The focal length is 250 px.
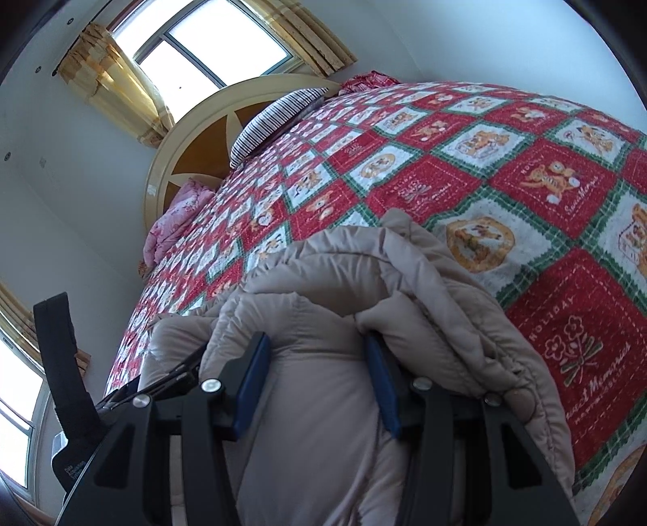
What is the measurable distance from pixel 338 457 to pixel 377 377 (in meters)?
0.036

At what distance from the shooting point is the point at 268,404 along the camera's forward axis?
9.3cm

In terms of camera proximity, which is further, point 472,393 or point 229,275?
point 229,275

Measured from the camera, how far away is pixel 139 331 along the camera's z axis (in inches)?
25.87

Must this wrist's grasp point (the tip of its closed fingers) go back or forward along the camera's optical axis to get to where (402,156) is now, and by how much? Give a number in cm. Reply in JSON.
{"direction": "forward", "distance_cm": 11.7}

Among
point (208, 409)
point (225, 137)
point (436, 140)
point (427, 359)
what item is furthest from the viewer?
point (225, 137)

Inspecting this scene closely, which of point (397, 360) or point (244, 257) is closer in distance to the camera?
point (397, 360)

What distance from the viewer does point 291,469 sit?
2.98 inches

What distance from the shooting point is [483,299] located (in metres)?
0.089

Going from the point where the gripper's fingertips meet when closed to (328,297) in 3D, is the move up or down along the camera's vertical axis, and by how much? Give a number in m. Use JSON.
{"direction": "up", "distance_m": 0.027}

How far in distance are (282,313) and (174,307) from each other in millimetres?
465

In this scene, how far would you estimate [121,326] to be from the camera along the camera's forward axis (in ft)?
4.889

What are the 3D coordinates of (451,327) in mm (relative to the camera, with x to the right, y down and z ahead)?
(53, 19, 86)

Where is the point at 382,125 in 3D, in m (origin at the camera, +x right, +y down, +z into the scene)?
(0.107, -0.252, 0.342)

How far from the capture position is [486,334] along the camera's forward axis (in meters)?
0.081

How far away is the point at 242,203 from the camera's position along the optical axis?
575 millimetres

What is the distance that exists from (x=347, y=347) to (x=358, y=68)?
1612 millimetres

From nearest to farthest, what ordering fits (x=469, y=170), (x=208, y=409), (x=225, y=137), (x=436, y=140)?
(x=208, y=409)
(x=469, y=170)
(x=436, y=140)
(x=225, y=137)

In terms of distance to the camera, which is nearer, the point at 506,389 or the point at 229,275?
the point at 506,389

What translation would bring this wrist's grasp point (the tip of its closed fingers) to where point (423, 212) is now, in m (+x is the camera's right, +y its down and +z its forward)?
(0.082, -0.088, 0.047)

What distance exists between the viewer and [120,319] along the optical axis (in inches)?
59.53

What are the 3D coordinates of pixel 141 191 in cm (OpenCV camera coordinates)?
(-129.9, -65.1, 142.4)

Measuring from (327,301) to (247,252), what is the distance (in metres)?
0.264

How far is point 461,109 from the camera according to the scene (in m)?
0.235

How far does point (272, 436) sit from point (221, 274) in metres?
0.334

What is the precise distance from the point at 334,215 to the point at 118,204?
2007 mm

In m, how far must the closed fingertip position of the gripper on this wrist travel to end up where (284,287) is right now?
0.039
